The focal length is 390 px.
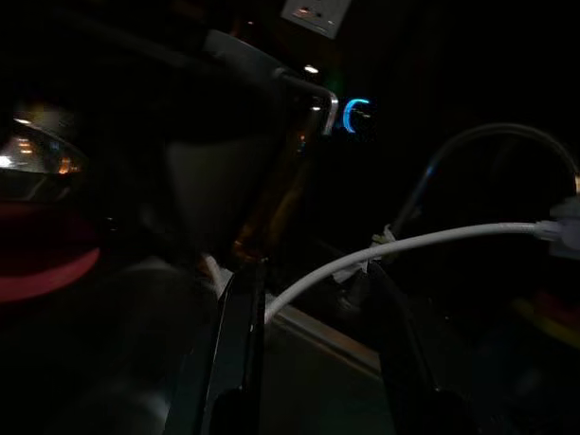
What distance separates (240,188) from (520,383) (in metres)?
0.41

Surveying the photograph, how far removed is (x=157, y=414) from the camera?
45.4 centimetres

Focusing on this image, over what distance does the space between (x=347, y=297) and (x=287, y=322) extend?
94 millimetres

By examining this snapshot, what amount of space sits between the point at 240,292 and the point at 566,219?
1.266 ft

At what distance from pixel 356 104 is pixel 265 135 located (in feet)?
0.53

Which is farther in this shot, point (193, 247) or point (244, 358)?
point (193, 247)

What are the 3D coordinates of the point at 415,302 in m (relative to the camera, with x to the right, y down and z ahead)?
(0.029, 0.019, 0.087)

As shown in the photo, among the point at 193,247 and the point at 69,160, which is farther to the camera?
the point at 193,247

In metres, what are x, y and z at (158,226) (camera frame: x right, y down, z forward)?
(-0.153, 0.010, 0.444)

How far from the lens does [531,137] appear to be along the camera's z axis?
0.41 metres

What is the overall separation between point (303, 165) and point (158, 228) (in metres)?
0.19

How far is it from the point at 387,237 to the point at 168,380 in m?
0.33

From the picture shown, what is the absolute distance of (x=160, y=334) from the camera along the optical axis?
447 millimetres

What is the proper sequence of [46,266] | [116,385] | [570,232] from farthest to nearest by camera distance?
[116,385]
[570,232]
[46,266]

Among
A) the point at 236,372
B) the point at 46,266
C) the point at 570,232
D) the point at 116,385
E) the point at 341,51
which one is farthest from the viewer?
the point at 341,51

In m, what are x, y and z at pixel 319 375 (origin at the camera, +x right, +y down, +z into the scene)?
(0.036, 0.189, 0.459)

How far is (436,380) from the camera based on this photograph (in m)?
0.07

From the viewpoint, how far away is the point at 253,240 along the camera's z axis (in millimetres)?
500

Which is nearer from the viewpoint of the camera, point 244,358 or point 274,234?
point 244,358

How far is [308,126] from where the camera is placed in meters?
0.46

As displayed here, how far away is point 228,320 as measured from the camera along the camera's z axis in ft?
0.26

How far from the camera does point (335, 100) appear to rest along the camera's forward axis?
34.2cm

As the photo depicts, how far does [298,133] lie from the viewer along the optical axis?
0.47 meters
